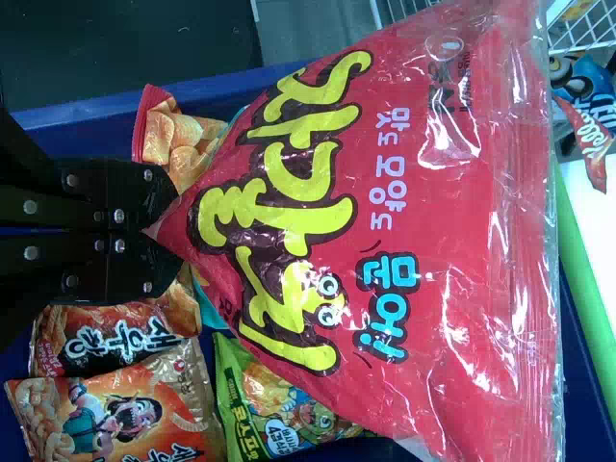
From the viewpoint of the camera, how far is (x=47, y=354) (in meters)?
0.20

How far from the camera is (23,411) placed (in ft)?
0.63

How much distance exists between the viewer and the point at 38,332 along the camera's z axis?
202 mm

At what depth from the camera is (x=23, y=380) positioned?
19.6 centimetres

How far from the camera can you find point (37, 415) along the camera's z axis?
0.19 meters

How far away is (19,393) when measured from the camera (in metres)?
0.19

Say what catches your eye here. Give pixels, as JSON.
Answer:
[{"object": "red snack bag", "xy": [385, 221]}]

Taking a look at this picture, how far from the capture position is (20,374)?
20.1 cm

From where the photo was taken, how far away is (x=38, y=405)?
0.19 meters
